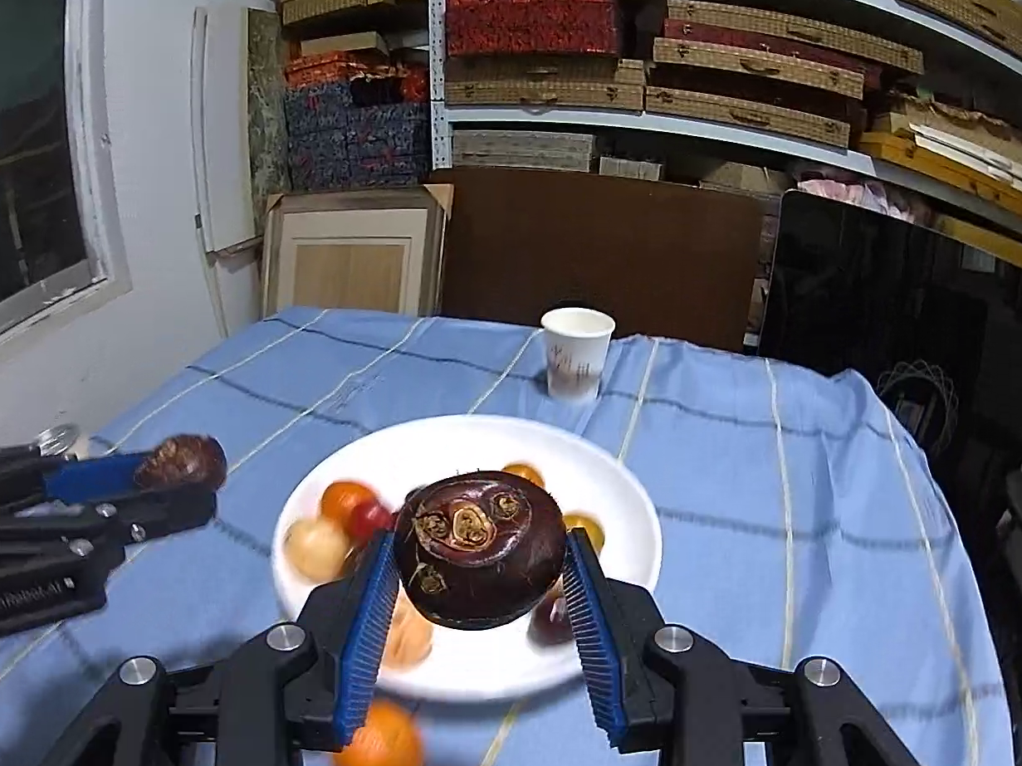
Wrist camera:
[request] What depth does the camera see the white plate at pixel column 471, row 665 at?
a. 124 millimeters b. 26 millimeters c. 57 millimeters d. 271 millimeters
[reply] d
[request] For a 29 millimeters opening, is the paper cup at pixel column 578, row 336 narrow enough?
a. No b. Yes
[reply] a
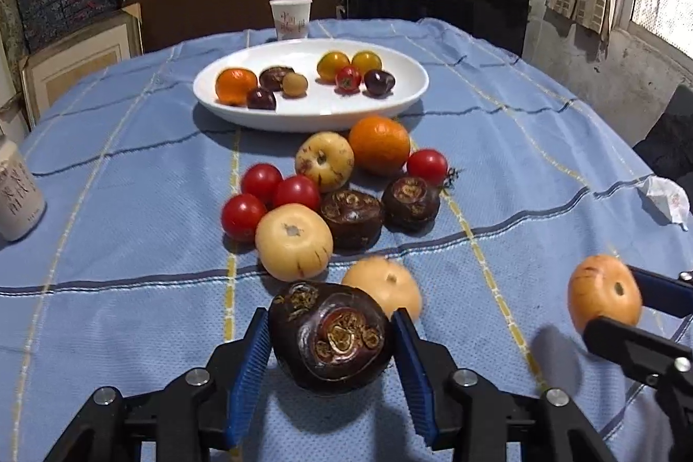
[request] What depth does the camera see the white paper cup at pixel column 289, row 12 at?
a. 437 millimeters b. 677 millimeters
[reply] a
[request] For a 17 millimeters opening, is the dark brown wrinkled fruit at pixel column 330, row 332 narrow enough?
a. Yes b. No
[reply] b
